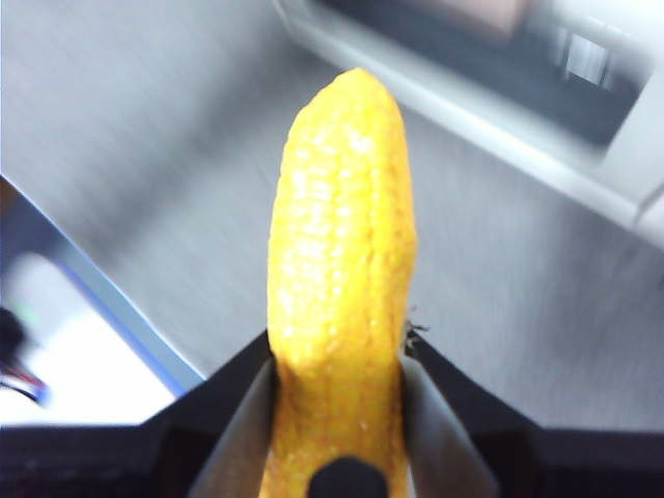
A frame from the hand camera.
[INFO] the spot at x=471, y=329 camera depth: 326 millimeters
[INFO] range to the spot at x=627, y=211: 286 millimeters
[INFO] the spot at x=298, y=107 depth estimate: 403 millimeters
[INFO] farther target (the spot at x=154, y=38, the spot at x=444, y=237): The spot at x=154, y=38
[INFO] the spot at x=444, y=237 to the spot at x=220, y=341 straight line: 193 millimeters
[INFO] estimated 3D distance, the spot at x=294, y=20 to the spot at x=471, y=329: 278 millimeters
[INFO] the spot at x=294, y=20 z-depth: 379 millimeters
